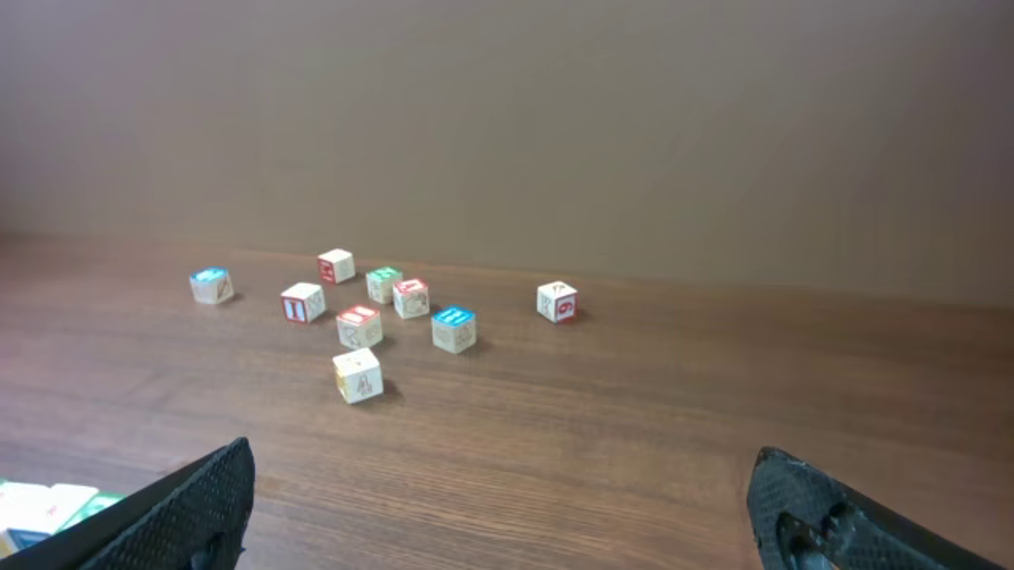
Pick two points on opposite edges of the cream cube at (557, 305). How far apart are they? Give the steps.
Actual size ≈ 4.0 cm
Edge pixels: (557, 282), (557, 322)
Size in the image = 322 - 282 = 40 px
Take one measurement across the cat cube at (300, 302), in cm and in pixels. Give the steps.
Actual size ≈ 3.9 cm
Edge pixels: (284, 305), (323, 299)
Size in the image = √((323 - 284)² + (305 - 299)²) = 39 px
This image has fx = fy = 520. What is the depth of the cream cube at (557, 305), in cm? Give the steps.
Distance from the camera = focal length · actual size / size in the image = 520 · 4.0 / 40 = 52.0 cm
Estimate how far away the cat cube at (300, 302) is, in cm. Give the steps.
Distance from the camera = focal length · actual size / size in the image = 520 · 3.9 / 39 = 52.0 cm
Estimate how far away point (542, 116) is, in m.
0.568
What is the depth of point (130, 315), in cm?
55.1
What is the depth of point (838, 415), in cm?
38.9
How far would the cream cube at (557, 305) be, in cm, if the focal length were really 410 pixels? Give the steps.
Distance from the camera = focal length · actual size / size in the image = 410 · 4.0 / 40 = 41.0 cm
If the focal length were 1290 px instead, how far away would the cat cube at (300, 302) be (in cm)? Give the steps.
Distance from the camera = focal length · actual size / size in the image = 1290 · 3.9 / 39 = 129.0 cm
